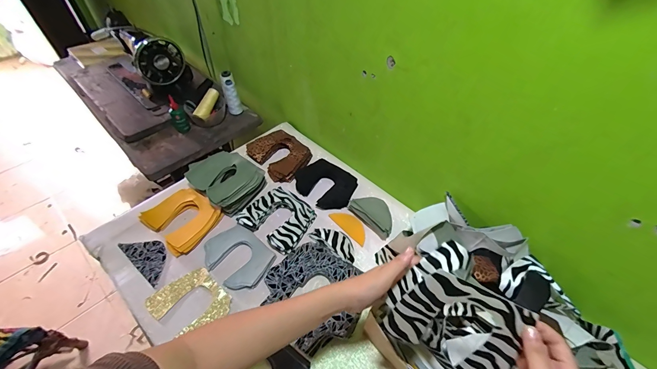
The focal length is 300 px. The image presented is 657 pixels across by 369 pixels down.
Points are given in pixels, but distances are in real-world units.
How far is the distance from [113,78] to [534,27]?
126.9 cm

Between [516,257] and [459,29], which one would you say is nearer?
[459,29]

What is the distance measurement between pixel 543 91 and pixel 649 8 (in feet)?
0.426

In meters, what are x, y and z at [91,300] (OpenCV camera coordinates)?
(-1.007, 0.495, 1.304)

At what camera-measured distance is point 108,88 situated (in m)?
1.061

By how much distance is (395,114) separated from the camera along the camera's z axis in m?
0.652

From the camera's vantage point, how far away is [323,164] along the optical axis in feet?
2.740

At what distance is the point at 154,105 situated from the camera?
1006 millimetres

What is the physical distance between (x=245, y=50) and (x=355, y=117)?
0.497 m

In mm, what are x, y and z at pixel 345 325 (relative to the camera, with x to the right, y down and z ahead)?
(31, 262, 558)

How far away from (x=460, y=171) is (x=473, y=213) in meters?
0.095

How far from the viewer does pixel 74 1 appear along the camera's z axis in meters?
1.776

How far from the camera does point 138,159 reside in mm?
883

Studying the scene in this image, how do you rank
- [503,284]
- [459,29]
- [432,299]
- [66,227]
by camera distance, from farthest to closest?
[66,227] → [503,284] → [459,29] → [432,299]

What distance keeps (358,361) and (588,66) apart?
569mm

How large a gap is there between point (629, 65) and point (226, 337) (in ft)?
1.854

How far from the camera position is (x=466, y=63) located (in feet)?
1.596

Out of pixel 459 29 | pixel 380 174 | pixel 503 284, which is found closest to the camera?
pixel 459 29

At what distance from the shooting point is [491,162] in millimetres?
541

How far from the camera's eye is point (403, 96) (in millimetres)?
614

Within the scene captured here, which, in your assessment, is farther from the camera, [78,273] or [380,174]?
[78,273]

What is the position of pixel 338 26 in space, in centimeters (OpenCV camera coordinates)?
(2.2, -33.2, 63.9)

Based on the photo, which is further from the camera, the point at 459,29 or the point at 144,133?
the point at 144,133
